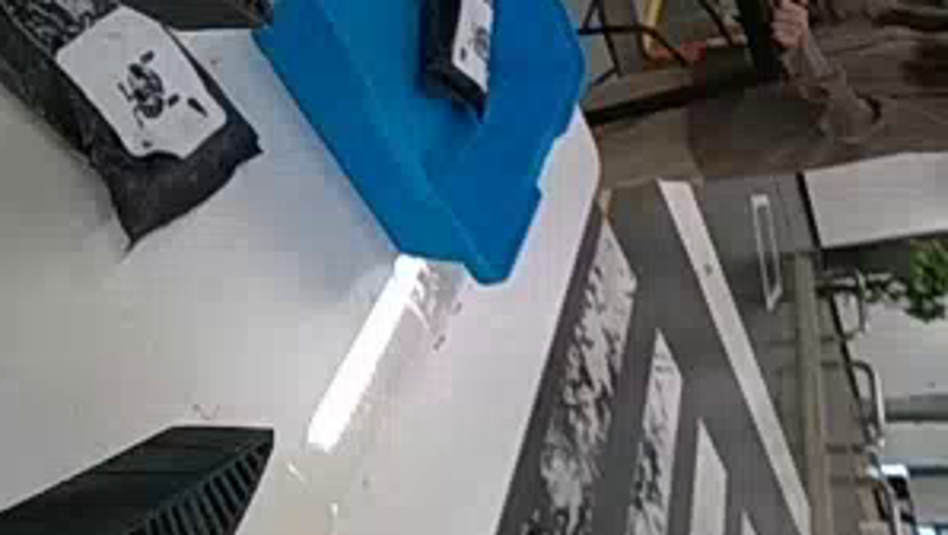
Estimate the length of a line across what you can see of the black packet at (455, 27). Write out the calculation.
Real span ~ 5.8 cm
Endpoints: (425, 24), (492, 31)
Span in the image = sqrt((492 - 425)**2 + (31 - 24)**2) = 67 px
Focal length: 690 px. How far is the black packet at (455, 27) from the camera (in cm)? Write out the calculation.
Depth = focal length * real span / span in the image = 690 * 5.8 / 67 = 59.7 cm
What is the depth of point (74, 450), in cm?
27.7
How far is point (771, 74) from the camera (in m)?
1.35
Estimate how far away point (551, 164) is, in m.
0.75
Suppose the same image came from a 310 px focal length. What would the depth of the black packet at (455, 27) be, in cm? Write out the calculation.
Depth = focal length * real span / span in the image = 310 * 5.8 / 67 = 26.8 cm
